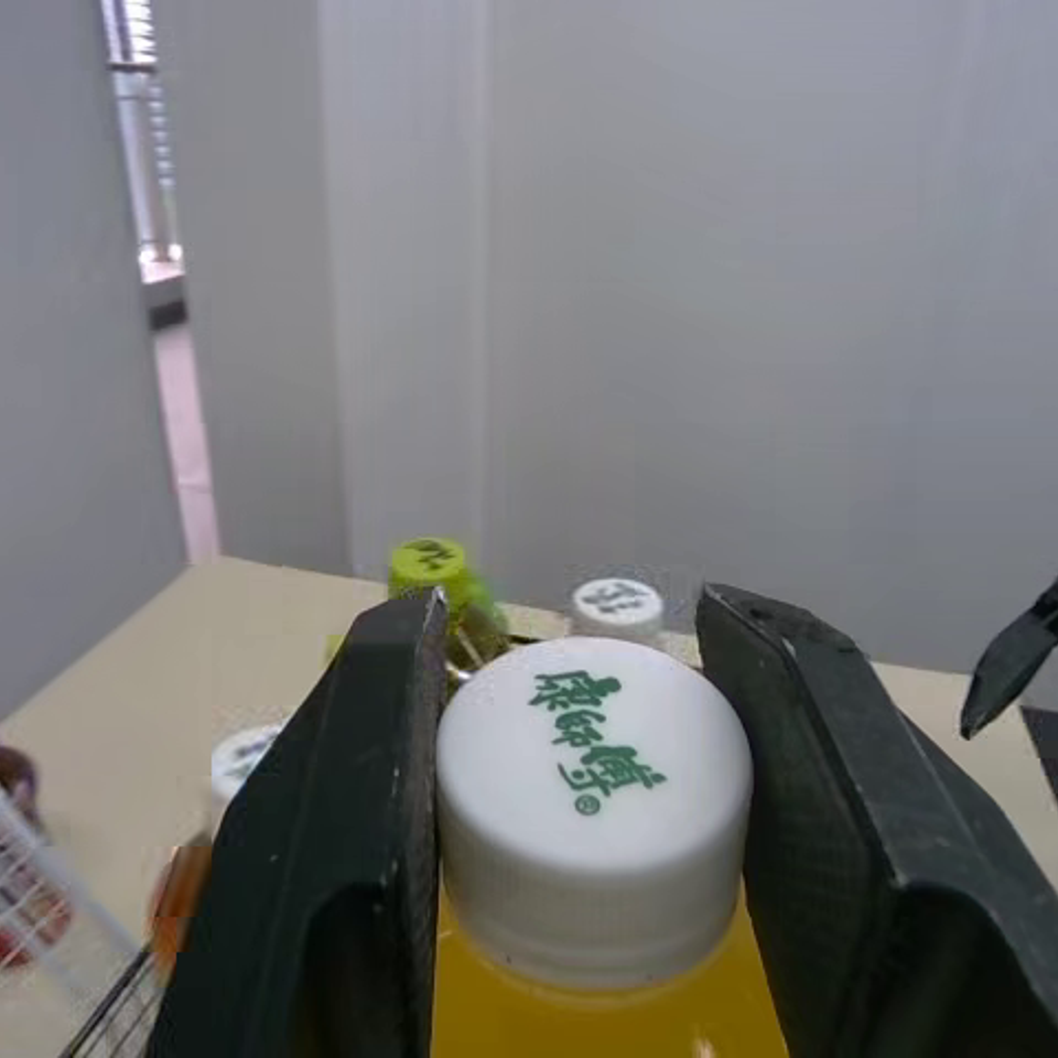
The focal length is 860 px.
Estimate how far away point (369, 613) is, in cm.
9.0
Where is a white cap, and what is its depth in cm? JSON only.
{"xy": [594, 770], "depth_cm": 7.8}
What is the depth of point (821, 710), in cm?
6.9
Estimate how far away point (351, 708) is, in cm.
7.1
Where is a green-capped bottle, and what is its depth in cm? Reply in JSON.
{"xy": [433, 560], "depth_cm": 33.3}
